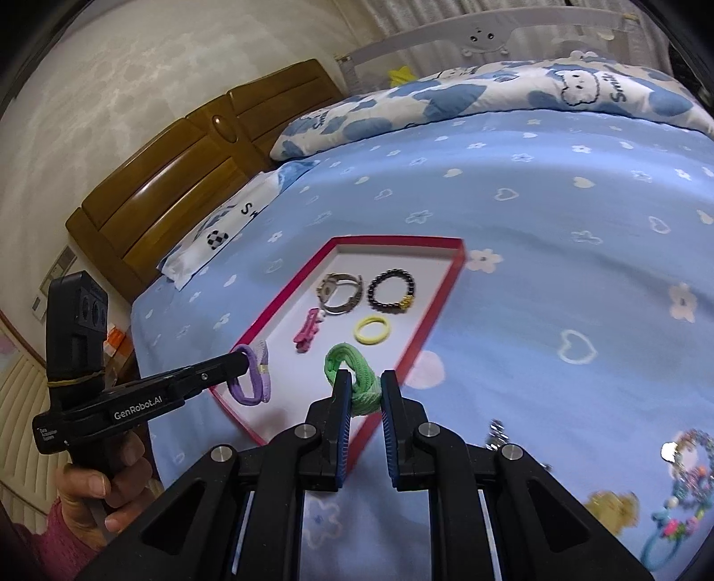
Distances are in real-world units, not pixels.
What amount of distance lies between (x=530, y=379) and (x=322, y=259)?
32.7cm

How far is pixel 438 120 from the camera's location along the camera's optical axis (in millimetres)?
762

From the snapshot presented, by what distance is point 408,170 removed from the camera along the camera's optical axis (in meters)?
0.55

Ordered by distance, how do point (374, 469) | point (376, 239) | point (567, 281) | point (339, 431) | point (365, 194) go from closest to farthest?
point (339, 431), point (374, 469), point (567, 281), point (376, 239), point (365, 194)

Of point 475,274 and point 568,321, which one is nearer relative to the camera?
point 568,321

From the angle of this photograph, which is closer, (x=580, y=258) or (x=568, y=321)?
(x=568, y=321)

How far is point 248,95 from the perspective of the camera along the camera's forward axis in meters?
1.06

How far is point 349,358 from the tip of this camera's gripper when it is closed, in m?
0.02

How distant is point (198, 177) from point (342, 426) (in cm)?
134.7

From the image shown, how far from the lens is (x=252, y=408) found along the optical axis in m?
0.28

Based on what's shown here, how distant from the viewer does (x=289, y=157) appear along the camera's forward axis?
1.17m

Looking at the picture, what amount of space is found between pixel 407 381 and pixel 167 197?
4.142 feet

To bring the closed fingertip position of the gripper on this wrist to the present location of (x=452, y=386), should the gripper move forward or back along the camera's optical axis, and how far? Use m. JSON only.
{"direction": "forward", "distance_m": 0.080}

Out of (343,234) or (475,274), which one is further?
(343,234)

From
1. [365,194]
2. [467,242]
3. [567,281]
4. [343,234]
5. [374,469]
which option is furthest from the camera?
[365,194]

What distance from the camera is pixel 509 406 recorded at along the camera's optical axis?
17.5 cm

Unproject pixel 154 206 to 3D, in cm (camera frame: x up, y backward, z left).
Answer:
(43.4, -88.7, 90.7)

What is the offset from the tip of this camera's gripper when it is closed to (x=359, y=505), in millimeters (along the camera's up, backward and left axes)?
(-113, -37, 2)

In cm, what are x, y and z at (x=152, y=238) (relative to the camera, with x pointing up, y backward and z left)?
(29.1, -90.8, 90.5)

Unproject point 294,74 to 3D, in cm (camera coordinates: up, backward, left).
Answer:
(141.8, -120.1, 41.3)

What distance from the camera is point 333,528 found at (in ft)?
0.52

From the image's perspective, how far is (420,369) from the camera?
0.766 ft

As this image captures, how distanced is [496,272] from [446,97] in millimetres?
827

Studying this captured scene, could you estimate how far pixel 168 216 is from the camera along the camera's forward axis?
3.095 feet

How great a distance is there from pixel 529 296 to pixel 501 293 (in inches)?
1.19

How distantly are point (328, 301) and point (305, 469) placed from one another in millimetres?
298

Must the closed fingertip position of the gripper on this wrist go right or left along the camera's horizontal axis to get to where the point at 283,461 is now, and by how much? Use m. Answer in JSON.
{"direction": "left", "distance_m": 0.021}
